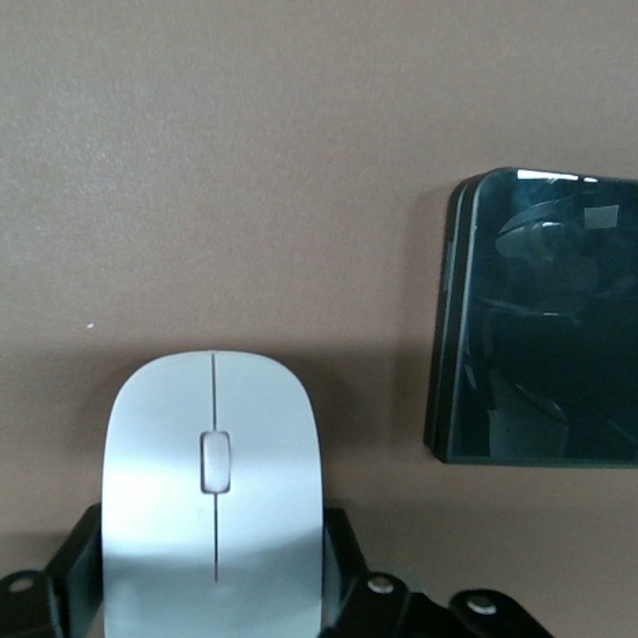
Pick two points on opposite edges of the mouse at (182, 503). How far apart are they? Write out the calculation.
True size: about 5.6 cm
Opposite edges: (103, 503), (321, 503)
Size in the image = 321 - 103 = 218 px
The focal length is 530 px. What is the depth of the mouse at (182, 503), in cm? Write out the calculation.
Distance from the camera = focal length * true size / size in the image = 530 * 5.6 / 218 = 13.6 cm
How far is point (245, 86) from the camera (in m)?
0.14
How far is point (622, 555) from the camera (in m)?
0.17
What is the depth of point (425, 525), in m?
0.17
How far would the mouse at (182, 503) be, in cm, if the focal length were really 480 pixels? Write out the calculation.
Distance from the camera = focal length * true size / size in the image = 480 * 5.6 / 218 = 12.3 cm
